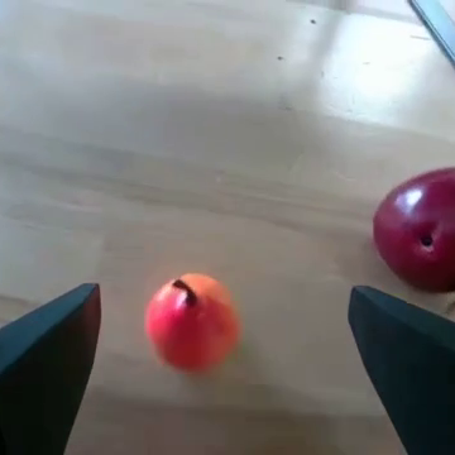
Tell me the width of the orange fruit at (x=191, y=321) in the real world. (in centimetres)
3.0
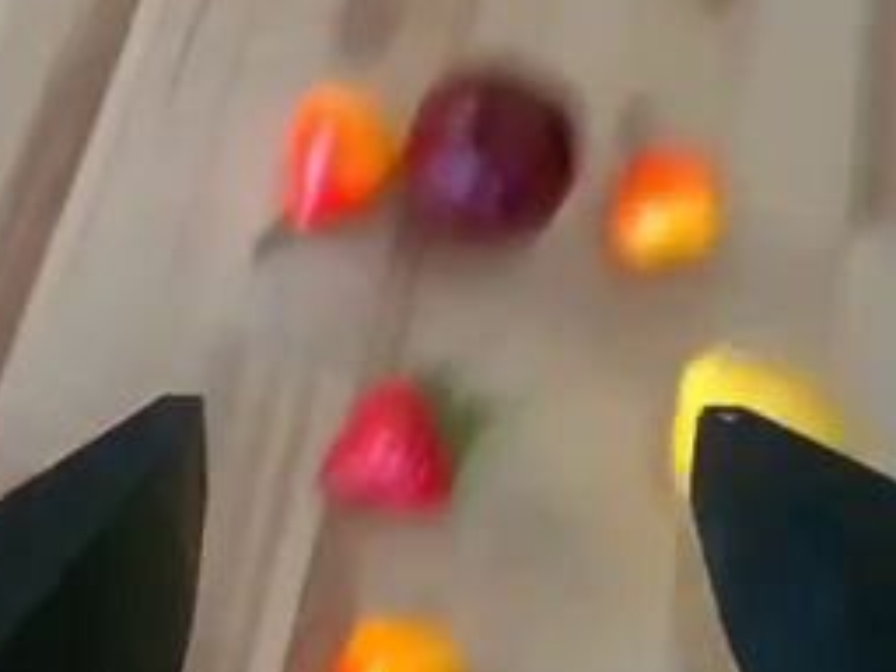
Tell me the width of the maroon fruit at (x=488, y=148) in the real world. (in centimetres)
4.4
